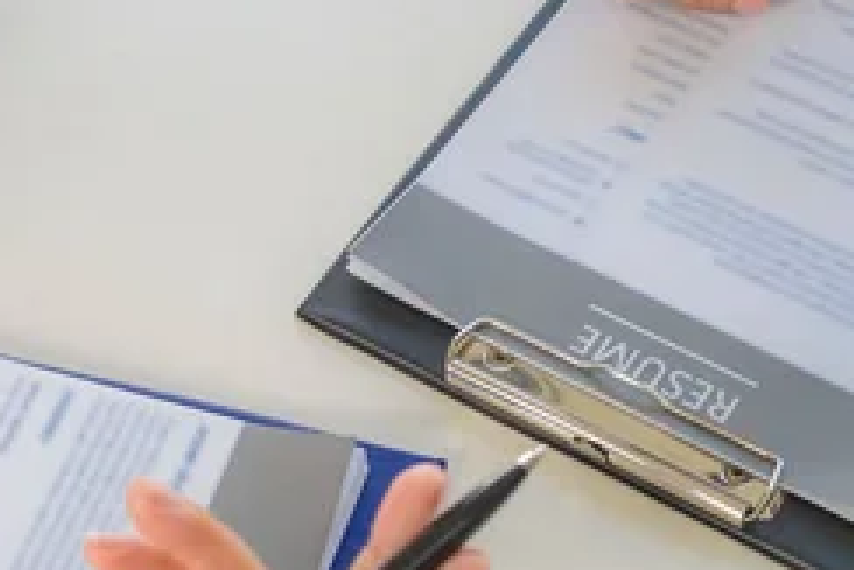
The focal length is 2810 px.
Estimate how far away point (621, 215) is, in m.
0.921
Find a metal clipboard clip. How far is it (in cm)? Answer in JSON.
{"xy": [614, 424], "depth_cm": 86.9}
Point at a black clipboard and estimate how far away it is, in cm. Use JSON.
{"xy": [789, 519], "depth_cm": 85.3}
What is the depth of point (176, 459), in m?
0.867
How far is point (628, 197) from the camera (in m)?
0.926
